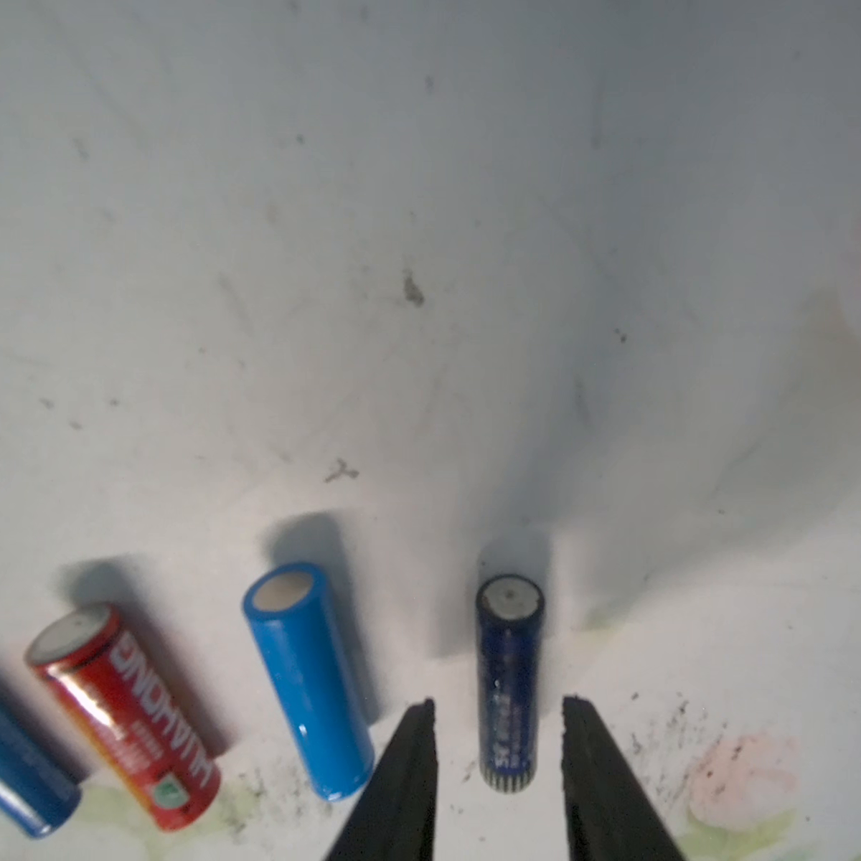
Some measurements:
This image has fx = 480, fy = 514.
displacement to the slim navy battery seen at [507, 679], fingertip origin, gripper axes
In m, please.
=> 0.004 m right, 0.007 m up, 0.002 m forward
